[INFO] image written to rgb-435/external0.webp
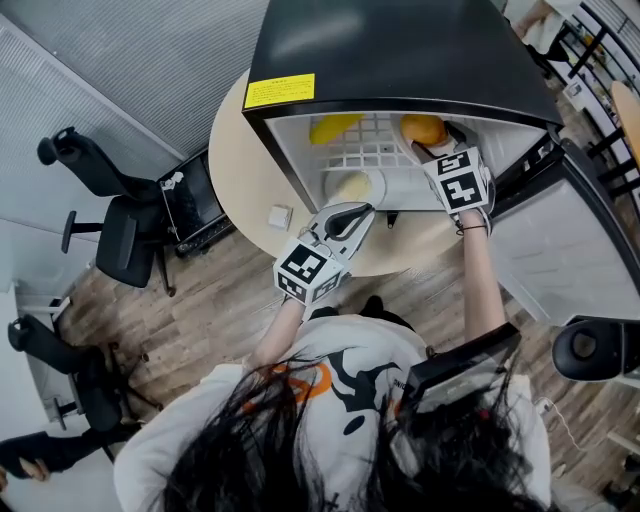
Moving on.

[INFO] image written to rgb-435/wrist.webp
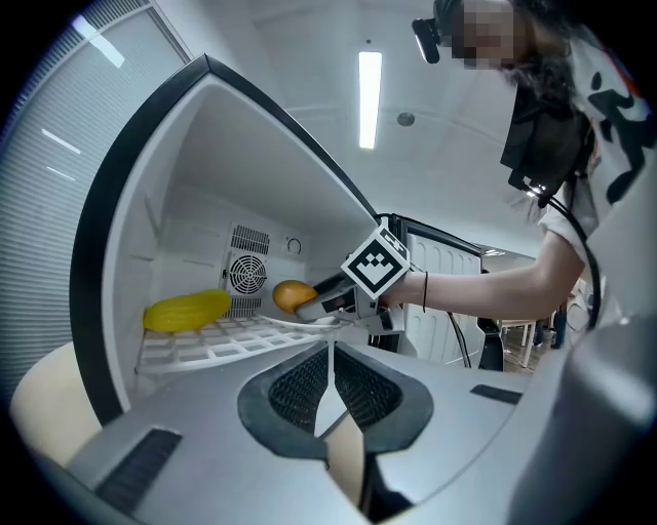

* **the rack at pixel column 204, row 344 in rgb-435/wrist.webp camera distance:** 13.5 centimetres.
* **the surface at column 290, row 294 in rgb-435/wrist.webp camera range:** 24.9 centimetres.
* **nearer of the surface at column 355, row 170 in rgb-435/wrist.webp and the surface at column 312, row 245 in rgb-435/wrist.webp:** The surface at column 312, row 245 in rgb-435/wrist.webp.
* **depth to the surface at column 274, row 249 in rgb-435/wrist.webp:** 35.8 centimetres.
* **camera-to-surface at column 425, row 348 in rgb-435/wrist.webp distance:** 32.0 centimetres.
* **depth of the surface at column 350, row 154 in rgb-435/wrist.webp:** 255.7 centimetres.
